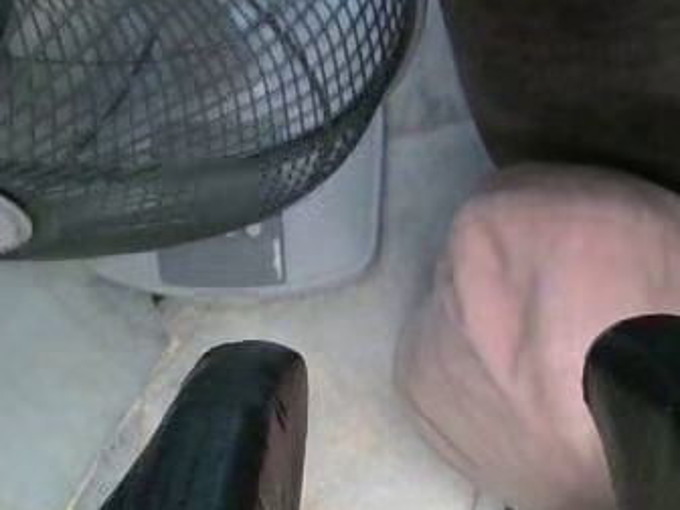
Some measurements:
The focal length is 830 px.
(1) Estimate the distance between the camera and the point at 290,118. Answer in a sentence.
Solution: It's about 292 millimeters away.
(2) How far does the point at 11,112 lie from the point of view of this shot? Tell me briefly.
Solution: 244 millimeters, roughly.
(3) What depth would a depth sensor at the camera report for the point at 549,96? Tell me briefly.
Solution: 283 millimeters, roughly.
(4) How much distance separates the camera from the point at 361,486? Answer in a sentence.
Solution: It's roughly 606 millimeters from the lens.
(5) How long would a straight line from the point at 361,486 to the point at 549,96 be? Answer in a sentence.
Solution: That's roughly 399 millimeters.
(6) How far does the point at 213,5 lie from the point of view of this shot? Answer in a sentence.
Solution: The point at 213,5 sits about 262 millimeters away.
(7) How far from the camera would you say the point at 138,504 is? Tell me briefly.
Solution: Around 65 millimeters.
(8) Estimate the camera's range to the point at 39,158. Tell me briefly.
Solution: Looks like 248 millimeters.
